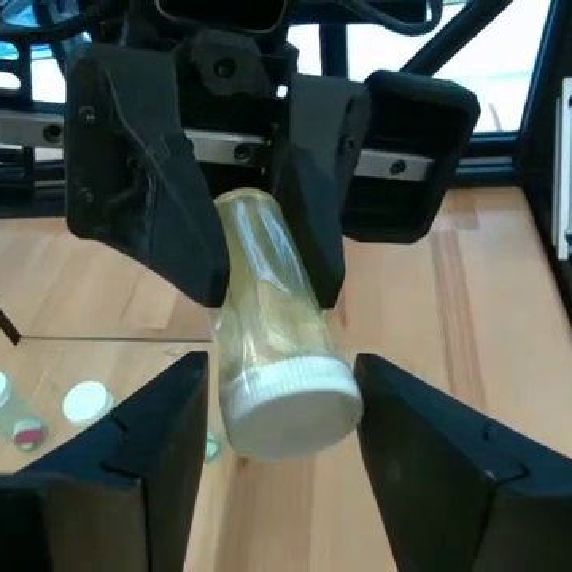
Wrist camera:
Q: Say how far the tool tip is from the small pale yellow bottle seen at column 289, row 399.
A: 2.1 cm
